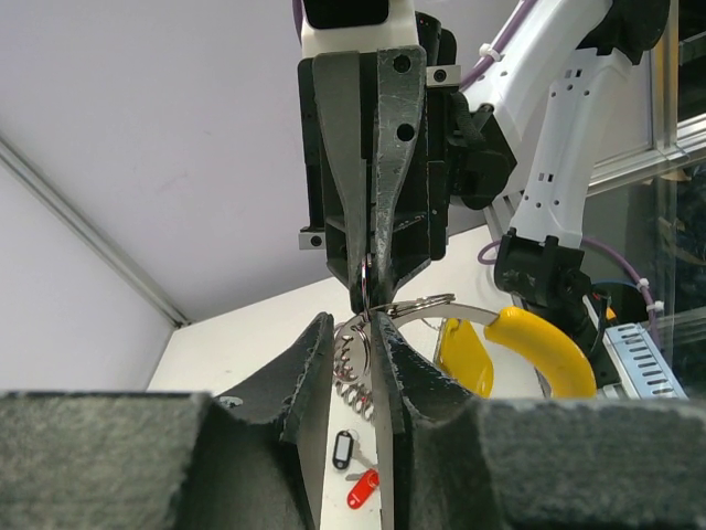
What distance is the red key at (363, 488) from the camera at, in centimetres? 50.2 cm
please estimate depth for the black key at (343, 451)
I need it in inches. 21.2 in
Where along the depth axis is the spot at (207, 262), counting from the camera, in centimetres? 90.2 cm
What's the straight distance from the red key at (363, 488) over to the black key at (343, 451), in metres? 0.052 m
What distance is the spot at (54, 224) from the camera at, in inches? 31.9 in
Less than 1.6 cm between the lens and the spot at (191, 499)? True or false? false
